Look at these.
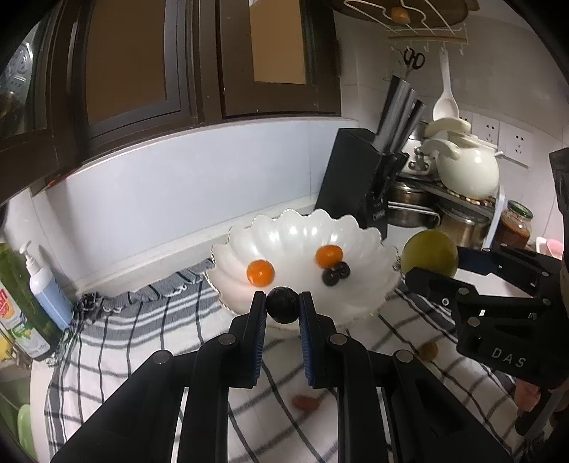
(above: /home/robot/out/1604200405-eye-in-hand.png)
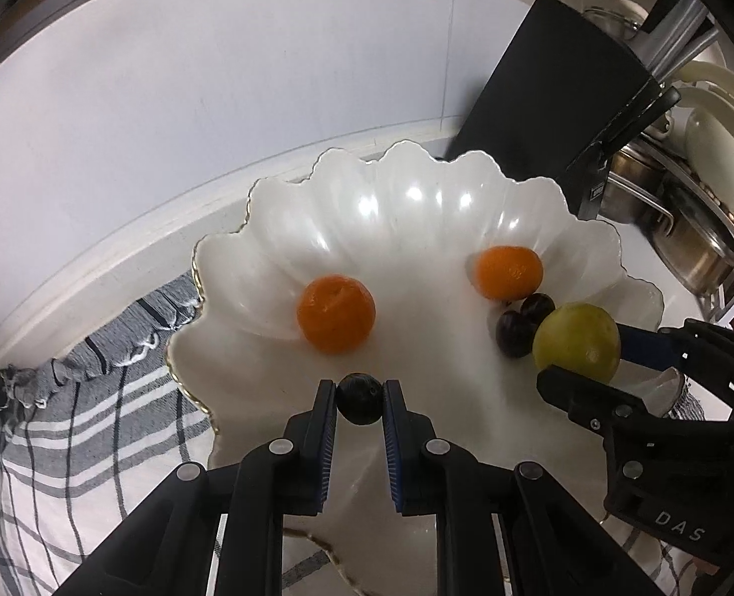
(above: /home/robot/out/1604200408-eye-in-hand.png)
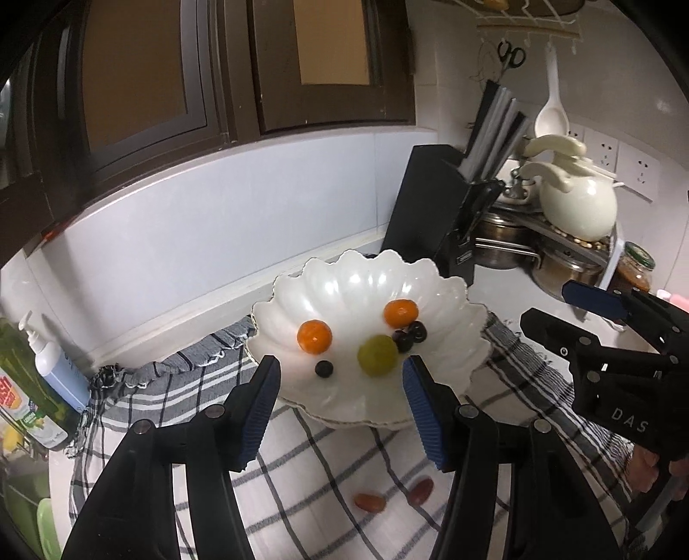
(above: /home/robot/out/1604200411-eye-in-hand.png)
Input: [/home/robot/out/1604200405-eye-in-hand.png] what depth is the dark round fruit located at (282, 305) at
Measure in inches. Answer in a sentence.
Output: The range from the camera to the dark round fruit located at (282, 305) is 4.5 inches.
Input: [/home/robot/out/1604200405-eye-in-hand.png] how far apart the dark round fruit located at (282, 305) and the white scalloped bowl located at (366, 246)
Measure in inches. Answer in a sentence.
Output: Measured point to point, the dark round fruit located at (282, 305) and the white scalloped bowl located at (366, 246) are 11.4 inches apart.
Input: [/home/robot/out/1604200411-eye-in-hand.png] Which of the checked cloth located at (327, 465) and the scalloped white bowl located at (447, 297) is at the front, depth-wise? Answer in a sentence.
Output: Weighing the checked cloth located at (327, 465) against the scalloped white bowl located at (447, 297) for camera distance, the nearer is the checked cloth.
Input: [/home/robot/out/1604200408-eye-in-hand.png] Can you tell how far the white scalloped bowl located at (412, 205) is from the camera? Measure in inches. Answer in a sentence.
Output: Seen from the camera, the white scalloped bowl located at (412, 205) lies at a depth of 9.2 inches.
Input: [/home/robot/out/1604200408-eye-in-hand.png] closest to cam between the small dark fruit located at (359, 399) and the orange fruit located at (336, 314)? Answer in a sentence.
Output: Of the small dark fruit located at (359, 399) and the orange fruit located at (336, 314), nearest the camera position is the small dark fruit.
